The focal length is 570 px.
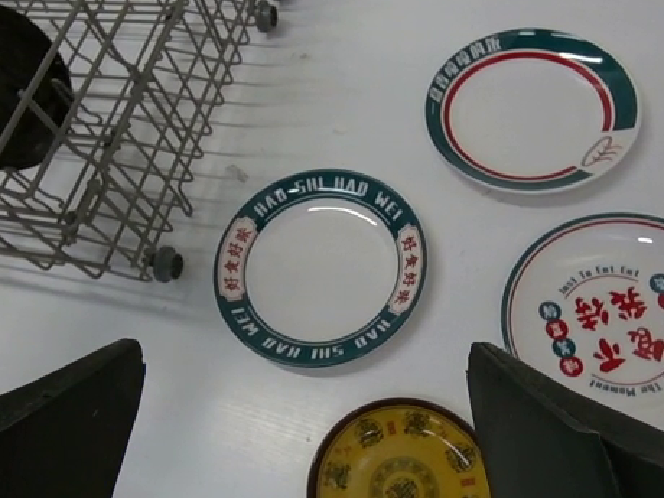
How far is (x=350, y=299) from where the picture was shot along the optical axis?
0.515 metres

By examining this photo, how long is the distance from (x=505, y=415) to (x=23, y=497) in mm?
90

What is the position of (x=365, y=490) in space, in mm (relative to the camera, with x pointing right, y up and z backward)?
(27, -193, -443)

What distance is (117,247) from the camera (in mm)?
535

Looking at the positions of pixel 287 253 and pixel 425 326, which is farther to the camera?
pixel 287 253

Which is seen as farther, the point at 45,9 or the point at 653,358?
the point at 45,9

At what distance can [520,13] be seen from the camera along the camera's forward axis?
63.2cm

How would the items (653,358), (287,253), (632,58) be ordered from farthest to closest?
(632,58) → (287,253) → (653,358)

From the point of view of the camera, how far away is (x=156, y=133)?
0.628 m

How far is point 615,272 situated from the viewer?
483 millimetres

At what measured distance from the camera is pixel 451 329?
0.492 m

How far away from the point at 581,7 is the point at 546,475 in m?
0.648

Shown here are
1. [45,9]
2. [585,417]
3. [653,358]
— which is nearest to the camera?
[585,417]

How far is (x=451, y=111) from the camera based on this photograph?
58.2cm

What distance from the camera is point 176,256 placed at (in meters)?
0.543

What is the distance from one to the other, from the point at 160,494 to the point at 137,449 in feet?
0.152

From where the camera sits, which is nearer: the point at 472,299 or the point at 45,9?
the point at 472,299

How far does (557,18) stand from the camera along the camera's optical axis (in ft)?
2.038

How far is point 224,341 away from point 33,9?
0.564 meters

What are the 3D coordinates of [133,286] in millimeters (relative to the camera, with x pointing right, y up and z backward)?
(-201, -38, -568)

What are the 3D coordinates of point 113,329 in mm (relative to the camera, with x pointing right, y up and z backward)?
(-216, -80, -551)

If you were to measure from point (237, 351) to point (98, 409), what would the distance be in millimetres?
405

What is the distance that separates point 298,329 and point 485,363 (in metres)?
0.388
